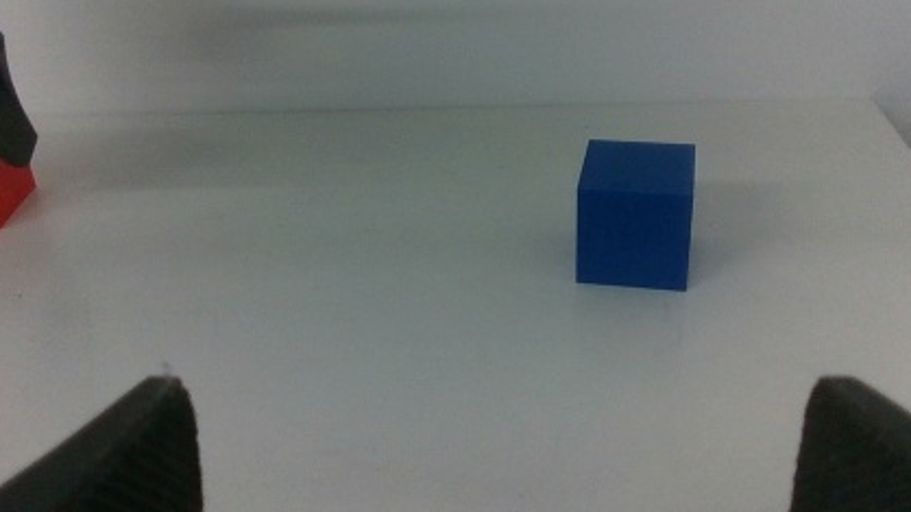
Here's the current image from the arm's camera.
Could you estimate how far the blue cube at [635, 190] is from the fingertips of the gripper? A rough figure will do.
The separation between the fingertips and the blue cube at [635, 190] measures 13 inches.
